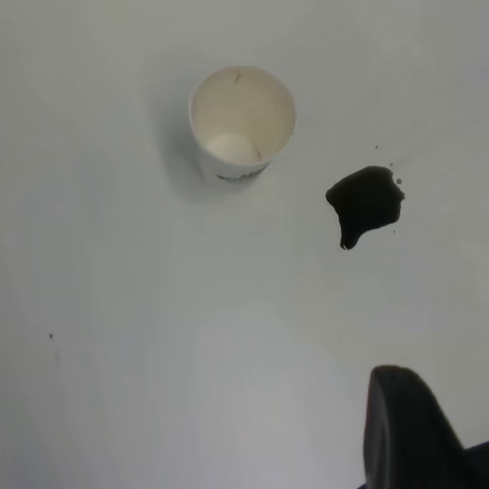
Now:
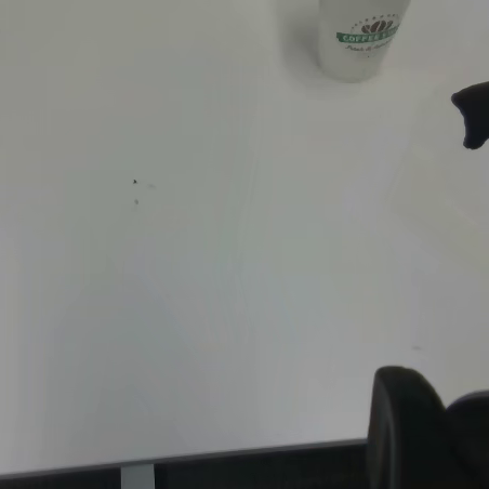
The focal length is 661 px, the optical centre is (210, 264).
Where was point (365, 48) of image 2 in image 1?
[244, 177]
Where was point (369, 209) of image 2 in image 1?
[269, 329]
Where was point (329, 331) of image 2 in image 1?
[253, 457]
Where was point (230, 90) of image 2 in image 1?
[123, 222]
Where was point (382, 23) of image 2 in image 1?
[257, 171]
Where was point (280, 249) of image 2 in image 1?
[199, 386]
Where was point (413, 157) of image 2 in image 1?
[300, 267]
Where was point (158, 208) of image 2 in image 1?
[81, 367]
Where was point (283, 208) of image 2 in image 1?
[195, 343]
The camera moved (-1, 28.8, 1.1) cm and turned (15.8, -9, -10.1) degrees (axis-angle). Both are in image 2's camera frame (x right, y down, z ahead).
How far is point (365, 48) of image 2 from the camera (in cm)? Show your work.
In image 1: (244, 177)
Lens distortion: small
Without the rotation = (244, 177) rotated by (-15.8, 9, 10.1) degrees = (349, 377)
Disparity in y = 377 - 48 = 329 px
Pixels from centre = 377 - 264 = 113 px
Depth = (focal length * move down - pixels from centre * move ahead) / disparity = (661 * 28.8 - 113 * 1.1) / 329 = (19036.8 - 124.3) / 329 = 18912.5 / 329 = 57.5 cm
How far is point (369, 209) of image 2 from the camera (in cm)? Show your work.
In image 1: (269, 329)
Lens distortion: small
Without the rotation = (269, 329) rotated by (-15.8, 9, 10.1) degrees = (353, 548)
Disparity in y = 548 - 209 = 339 px
Pixels from centre = 548 - 264 = 284 px
Depth = (focal length * move down - pixels from centre * move ahead) / disparity = (661 * 28.8 - 284 * 1.1) / 339 = (19036.8 - 312.4) / 339 = 18724.4 / 339 = 55.2 cm
